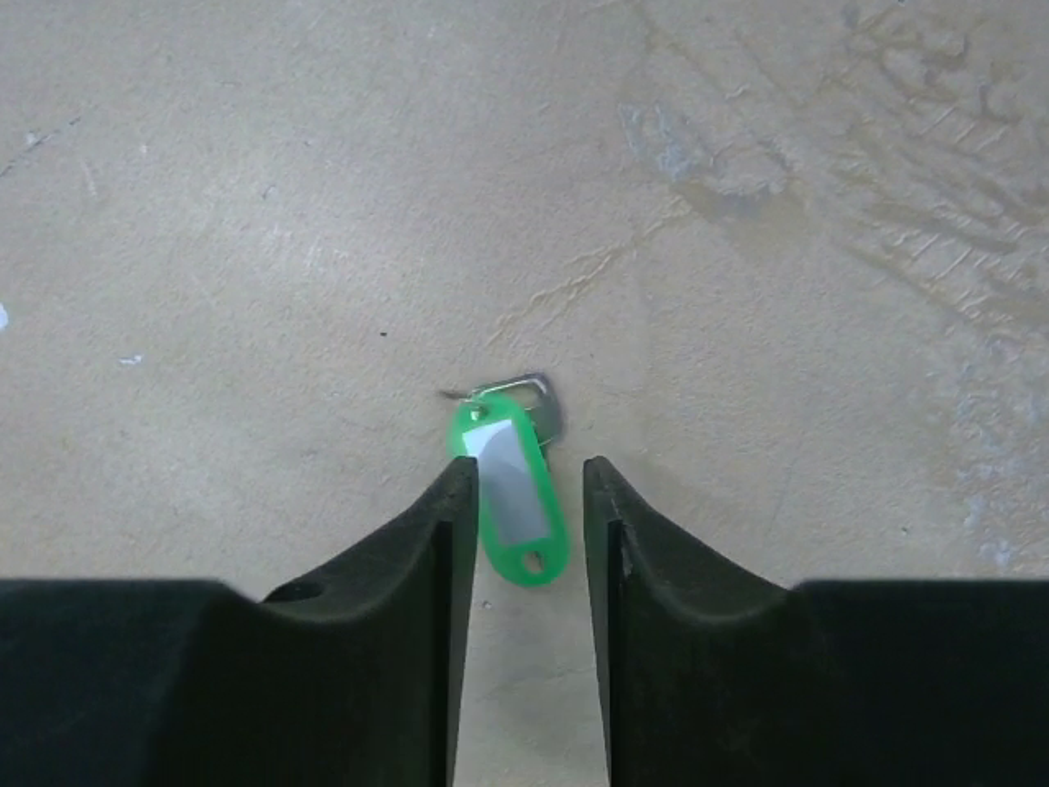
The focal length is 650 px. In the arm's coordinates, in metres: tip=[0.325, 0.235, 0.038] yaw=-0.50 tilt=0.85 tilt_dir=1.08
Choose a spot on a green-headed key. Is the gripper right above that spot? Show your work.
Green-headed key: pixel (517, 486)
Spot straight below the gripper: (532, 459)
Error right in the image ~ -0.004 m
Error up in the image ~ -0.007 m
Image right, in the arm's axes = (cos(yaw), sin(yaw)) = (cos(-0.50), sin(-0.50)) = (0.878, -0.479)
Image up, in the arm's axes = (-sin(yaw), cos(yaw)) = (0.479, 0.878)
Move = error right * image right + error up * image up = -0.004 * (0.878, -0.479) + (-0.007) * (0.479, 0.878) = (-0.007, -0.004) m
Goal = tip + move = (0.325, 0.235) + (-0.007, -0.004) = (0.318, 0.231) m
Length of the move = sqrt((-0.007)**2 + (-0.004)**2) = 0.008 m
Lined up (within 0.02 m)? 0.008 < 0.02, so yes
